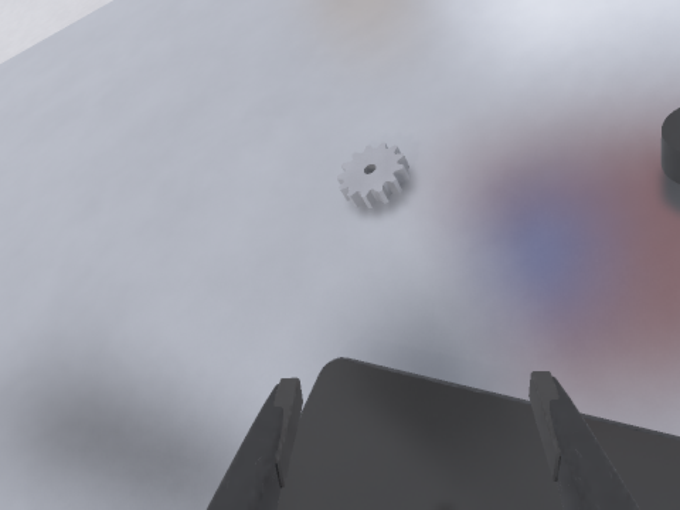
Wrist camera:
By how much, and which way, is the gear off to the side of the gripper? 1.8 centimetres left
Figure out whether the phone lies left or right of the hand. right
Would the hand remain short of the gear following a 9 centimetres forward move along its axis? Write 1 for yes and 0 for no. 1
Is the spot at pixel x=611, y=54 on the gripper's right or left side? right
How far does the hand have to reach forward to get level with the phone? 2.5 centimetres
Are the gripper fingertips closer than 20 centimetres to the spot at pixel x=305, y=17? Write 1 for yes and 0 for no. 0
